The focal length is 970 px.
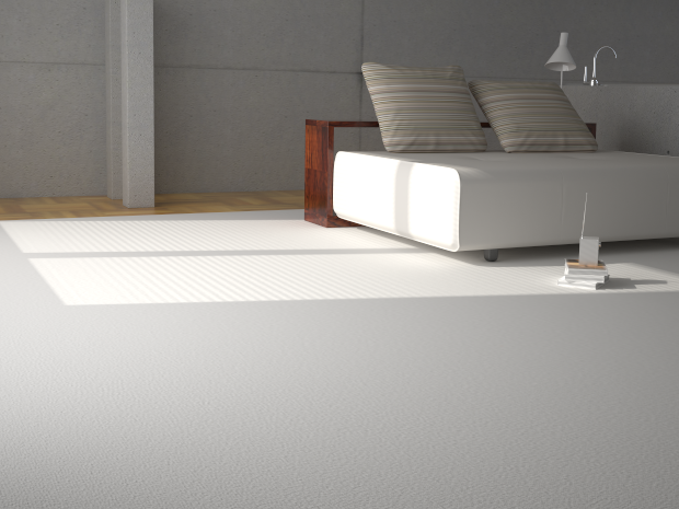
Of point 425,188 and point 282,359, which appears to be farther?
point 425,188

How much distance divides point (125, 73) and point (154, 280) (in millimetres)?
3100

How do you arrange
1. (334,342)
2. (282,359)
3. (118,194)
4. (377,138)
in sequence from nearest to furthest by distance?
(282,359) < (334,342) < (118,194) < (377,138)

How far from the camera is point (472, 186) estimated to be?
16.6 ft

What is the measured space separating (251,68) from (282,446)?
21.2 feet

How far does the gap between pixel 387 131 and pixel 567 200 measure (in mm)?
1456

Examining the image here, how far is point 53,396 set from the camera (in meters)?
2.92

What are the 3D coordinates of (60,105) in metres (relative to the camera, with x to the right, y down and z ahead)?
(-2.28, -1.22, 7.99)

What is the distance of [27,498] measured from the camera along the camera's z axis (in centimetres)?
221

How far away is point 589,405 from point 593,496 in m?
0.67

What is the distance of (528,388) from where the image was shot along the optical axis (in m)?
3.04

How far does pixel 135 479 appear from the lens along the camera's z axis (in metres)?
2.31

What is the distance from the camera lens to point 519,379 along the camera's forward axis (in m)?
3.13

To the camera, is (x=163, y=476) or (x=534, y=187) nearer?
(x=163, y=476)

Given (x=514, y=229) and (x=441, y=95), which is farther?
(x=441, y=95)

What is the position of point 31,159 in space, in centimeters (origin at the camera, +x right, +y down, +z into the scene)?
(-250, -78, 797)

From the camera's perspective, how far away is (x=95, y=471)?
2.36 m

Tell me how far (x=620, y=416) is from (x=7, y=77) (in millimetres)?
6368

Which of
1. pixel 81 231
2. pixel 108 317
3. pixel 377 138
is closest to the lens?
pixel 108 317

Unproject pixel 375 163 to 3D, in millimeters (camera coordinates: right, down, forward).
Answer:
(218, -556, 5892)

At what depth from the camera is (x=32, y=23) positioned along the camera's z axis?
25.6 ft

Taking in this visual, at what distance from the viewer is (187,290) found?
175 inches

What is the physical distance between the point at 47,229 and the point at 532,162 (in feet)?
10.1
